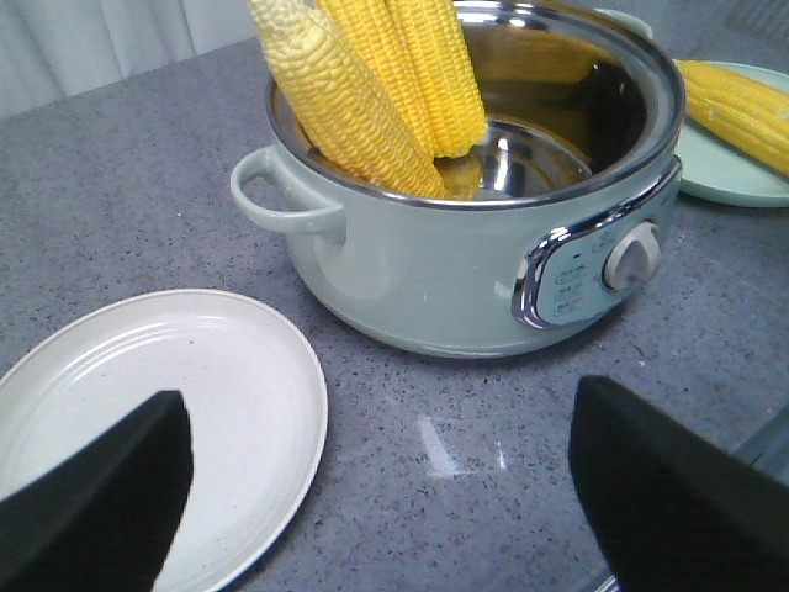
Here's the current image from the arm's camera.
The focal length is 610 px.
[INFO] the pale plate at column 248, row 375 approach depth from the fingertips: 8.9 in
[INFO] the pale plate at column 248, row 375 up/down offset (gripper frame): 5.0 in down
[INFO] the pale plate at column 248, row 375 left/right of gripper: left
